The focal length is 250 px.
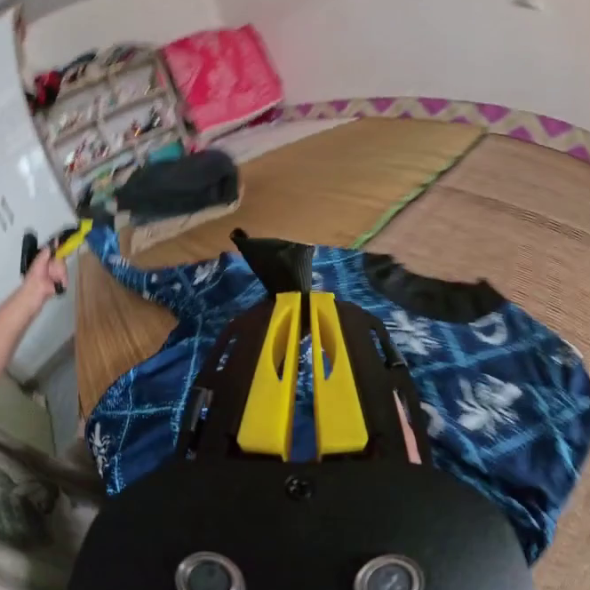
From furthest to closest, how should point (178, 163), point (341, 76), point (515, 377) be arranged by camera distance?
point (341, 76)
point (178, 163)
point (515, 377)

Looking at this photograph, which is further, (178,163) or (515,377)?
(178,163)

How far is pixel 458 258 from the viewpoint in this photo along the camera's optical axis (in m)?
0.492

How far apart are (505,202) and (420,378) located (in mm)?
714

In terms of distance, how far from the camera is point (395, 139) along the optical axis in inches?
47.73

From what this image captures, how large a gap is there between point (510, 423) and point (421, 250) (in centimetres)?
40.8

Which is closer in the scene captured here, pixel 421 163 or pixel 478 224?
pixel 478 224

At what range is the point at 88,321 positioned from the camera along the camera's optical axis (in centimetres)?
62.5

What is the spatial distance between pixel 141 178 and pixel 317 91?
2273 mm

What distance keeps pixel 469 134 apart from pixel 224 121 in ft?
7.703

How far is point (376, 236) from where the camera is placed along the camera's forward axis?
59.9cm

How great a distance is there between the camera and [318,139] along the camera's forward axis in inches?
59.97

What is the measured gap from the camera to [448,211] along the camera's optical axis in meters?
0.621

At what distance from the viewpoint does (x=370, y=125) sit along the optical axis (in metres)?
1.596

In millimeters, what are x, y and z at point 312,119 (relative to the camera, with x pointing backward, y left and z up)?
(-2376, -166, 1920)

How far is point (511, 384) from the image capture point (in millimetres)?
274

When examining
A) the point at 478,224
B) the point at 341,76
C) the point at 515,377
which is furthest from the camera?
the point at 341,76

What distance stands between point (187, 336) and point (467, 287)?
56.1 cm

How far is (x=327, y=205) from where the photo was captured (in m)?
0.766

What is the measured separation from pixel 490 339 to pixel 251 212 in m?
0.787

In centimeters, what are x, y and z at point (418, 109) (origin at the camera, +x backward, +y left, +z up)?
(-159.1, -100.0, 153.5)

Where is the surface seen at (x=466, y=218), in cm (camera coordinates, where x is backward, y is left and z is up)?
(-58.8, -48.0, 21.8)
